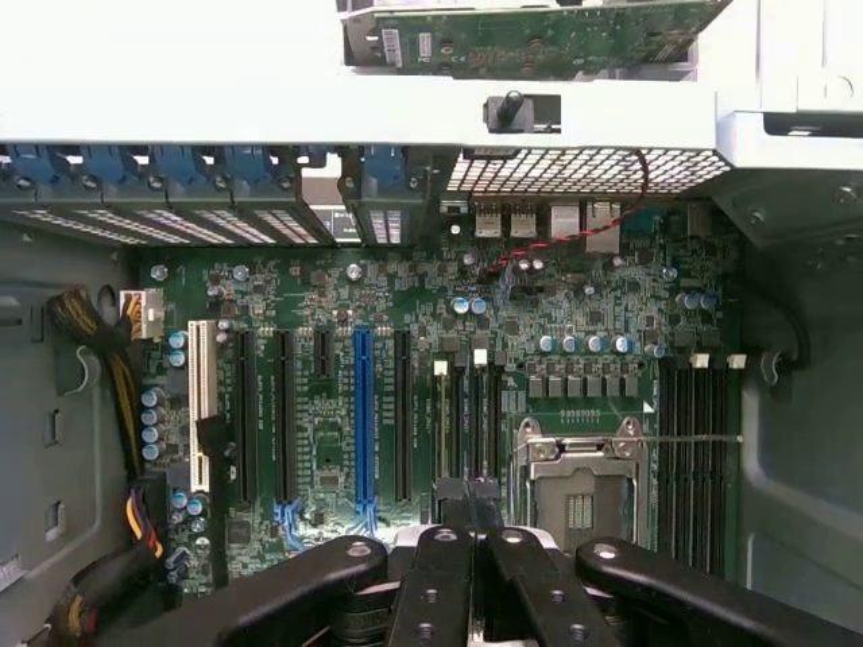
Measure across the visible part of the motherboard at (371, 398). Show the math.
Physical size ≈ 31.4 cm
Endpoints: (147, 408), (735, 382)
Apparent size = sqrt((735 - 147)^2 + (408 - 382)^2) = 589 px
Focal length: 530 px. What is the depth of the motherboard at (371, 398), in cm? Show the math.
Depth = focal length * physical size / apparent size = 530 * 31.4 / 589 = 28.3 cm
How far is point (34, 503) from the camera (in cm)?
20.4
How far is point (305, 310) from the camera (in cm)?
27.8
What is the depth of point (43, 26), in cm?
28.3
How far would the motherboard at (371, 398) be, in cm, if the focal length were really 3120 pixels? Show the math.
Depth = focal length * physical size / apparent size = 3120 * 31.4 / 589 = 166.3 cm
